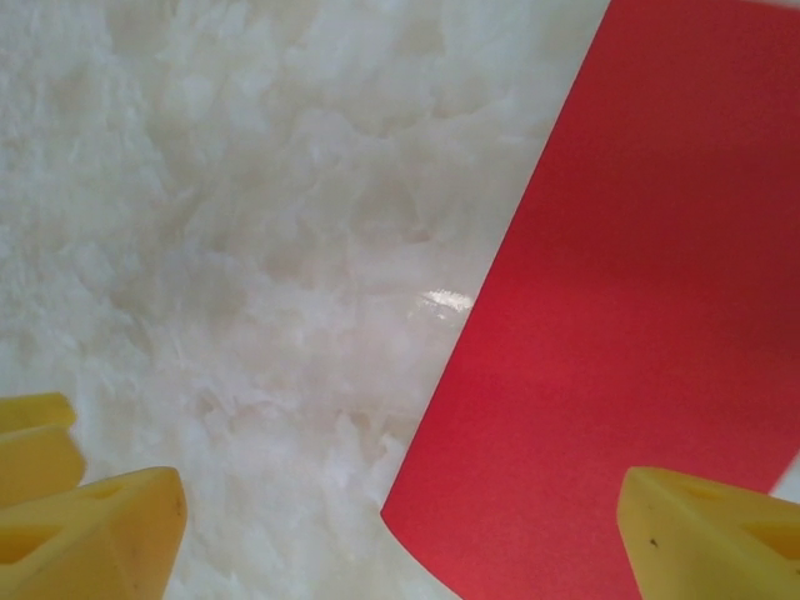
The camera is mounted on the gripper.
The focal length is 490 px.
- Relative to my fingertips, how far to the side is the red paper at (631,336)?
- Right by 2.7 inches
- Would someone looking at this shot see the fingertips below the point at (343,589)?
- No
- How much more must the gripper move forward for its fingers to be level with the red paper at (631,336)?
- 2.2 inches
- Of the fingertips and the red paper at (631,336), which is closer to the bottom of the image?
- The fingertips
